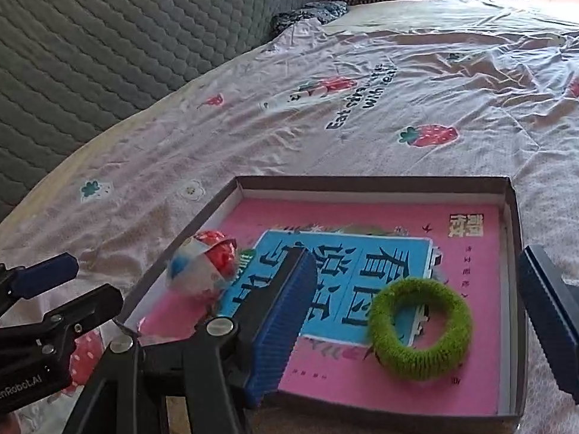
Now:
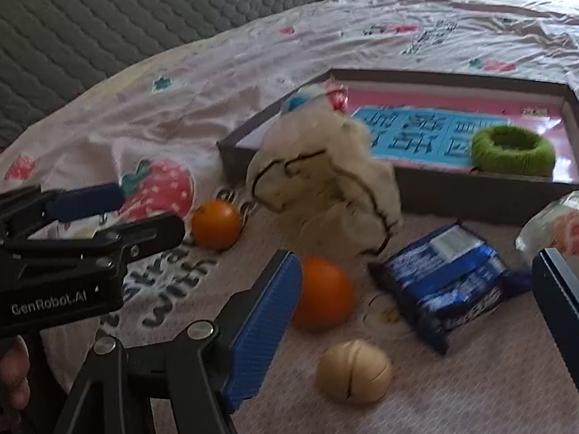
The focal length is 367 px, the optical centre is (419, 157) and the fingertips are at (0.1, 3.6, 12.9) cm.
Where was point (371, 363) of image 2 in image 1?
out of view
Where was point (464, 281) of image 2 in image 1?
out of view
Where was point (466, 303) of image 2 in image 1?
out of view
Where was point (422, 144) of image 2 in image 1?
[318, 304]
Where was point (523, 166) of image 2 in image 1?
[418, 371]
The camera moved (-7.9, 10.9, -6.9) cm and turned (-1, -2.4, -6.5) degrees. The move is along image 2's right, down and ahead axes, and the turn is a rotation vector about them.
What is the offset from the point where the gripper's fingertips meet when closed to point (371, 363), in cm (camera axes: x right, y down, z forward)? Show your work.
In image 1: out of view, so can't triangulate
Depth by eye ≈ 13.6 cm
Right of the camera ≈ -2.0 cm
Down from the camera ≈ 8.7 cm
Offset = (right, down, depth) - fingertips = (-2.0, 8.7, 13.6) - (0.1, 3.6, 12.9) = (-2.1, 5.1, 0.7) cm
Between the fingers? no
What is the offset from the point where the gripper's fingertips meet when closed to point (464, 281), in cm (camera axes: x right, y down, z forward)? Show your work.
In image 1: out of view, so can't triangulate
Depth by eye ≈ 17.2 cm
Right of the camera ≈ 2.2 cm
Down from the camera ≈ 6.1 cm
Offset = (right, down, depth) - fingertips = (2.2, 6.1, 17.2) - (0.1, 3.6, 12.9) = (2.1, 2.5, 4.3) cm
Between the fingers? no
